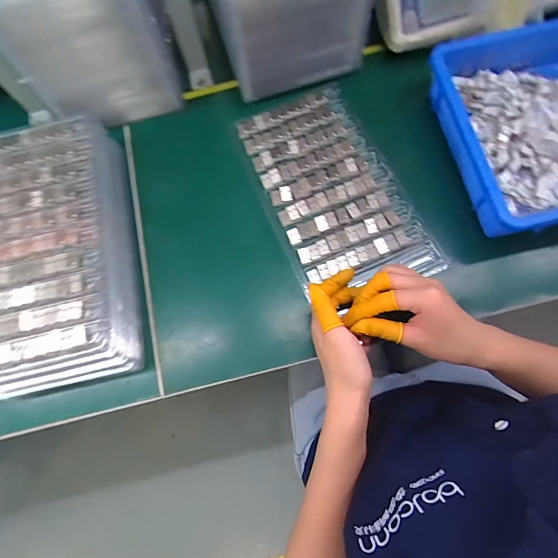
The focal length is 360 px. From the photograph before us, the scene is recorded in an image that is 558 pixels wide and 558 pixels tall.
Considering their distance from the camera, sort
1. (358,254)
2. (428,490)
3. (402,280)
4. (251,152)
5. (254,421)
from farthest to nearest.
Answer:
(254,421), (251,152), (358,254), (402,280), (428,490)

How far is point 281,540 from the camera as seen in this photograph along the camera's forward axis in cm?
101.7

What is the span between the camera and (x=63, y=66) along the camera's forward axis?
428 millimetres

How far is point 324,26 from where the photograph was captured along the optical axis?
0.419m

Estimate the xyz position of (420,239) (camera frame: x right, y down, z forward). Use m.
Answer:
(0.165, -0.046, 0.418)

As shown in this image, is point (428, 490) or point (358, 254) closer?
point (428, 490)

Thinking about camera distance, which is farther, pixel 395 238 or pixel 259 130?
pixel 259 130

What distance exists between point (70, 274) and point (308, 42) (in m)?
0.394

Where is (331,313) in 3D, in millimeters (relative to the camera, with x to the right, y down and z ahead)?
(48, 31, 325)

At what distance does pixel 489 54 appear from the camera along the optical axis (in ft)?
1.433

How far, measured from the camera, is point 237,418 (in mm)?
1125

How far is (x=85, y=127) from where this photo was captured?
1.423 feet

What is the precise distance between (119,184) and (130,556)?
3.545 ft

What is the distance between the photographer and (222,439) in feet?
3.662

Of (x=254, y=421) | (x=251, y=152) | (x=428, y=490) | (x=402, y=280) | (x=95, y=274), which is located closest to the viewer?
(x=428, y=490)

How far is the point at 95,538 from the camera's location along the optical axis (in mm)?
1003

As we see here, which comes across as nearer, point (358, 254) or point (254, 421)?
point (358, 254)

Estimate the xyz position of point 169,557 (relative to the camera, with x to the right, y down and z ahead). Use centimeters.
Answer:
(-31.1, 79.0, 101.5)

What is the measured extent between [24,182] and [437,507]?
0.504 m

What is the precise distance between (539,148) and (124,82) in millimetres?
514

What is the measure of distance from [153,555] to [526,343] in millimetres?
1150

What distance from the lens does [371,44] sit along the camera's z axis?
19.68 inches

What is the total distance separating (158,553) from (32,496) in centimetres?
38.2
